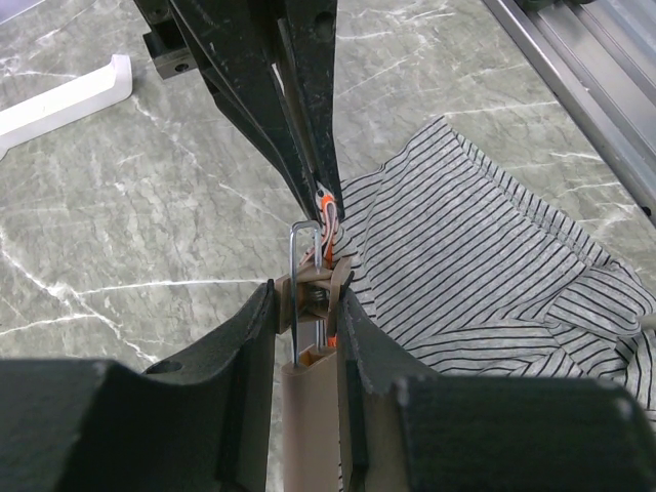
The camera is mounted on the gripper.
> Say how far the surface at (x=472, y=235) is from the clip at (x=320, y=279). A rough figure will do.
7 inches
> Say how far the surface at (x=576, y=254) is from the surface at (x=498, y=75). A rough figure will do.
6 inches
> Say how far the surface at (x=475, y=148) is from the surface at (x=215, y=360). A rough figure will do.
11 inches
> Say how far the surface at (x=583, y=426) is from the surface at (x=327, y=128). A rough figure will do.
5 inches
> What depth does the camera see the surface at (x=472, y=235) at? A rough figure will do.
11 inches
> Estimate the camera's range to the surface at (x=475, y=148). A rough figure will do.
12 inches
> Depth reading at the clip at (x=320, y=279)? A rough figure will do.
6 inches
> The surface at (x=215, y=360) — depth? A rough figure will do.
3 inches
